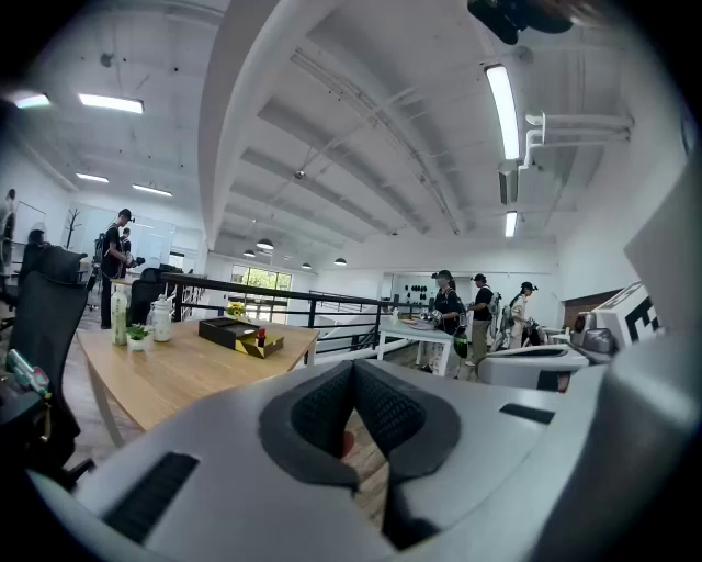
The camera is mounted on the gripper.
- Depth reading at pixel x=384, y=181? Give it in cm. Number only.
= 337
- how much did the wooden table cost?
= Can't tell, a photo doesn't show what the table cost.
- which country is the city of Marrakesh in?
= Marrakesh is in Morocco.
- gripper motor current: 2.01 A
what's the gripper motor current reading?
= 2.01 A
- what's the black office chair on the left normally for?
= sitting on, usually at a desk
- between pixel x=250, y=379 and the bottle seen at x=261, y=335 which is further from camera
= bottle seen at x=261, y=335
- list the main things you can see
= A wooden table with bottles, a small plant and an open black and yellow box, plus office chairs, a black railing, a white table, several people and ceiling lights.
